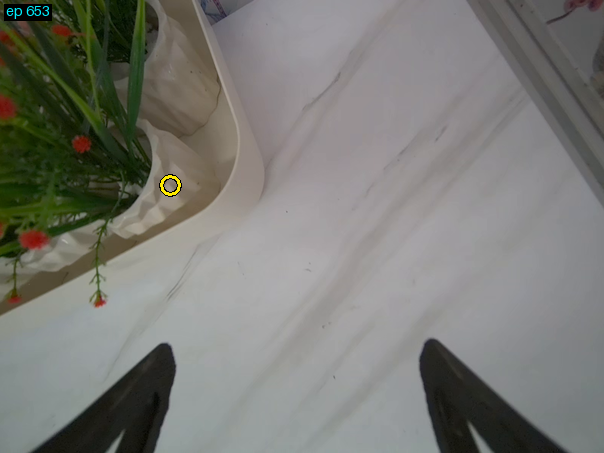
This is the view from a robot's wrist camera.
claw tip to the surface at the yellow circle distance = 16.1 centimeters
